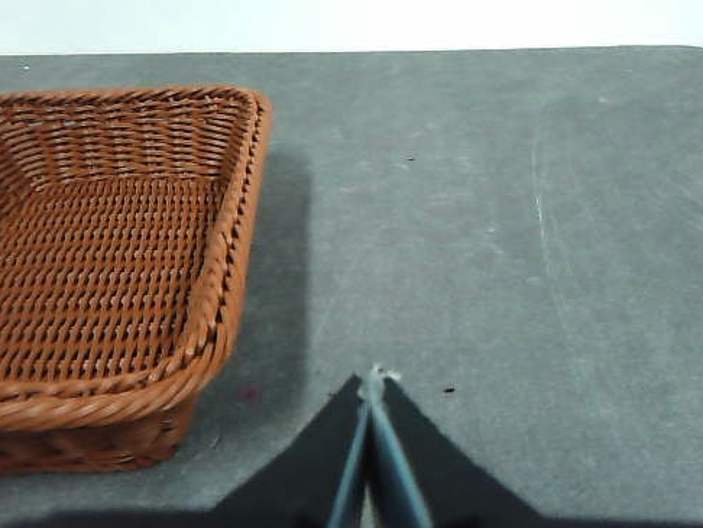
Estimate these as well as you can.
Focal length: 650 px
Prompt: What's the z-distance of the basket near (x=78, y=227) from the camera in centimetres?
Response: Around 38.7 cm.

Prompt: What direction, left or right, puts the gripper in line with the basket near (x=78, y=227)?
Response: Left, I think.

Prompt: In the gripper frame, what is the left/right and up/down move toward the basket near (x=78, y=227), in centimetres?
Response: It's 17.6 cm left and 4.8 cm down in the gripper's frame.

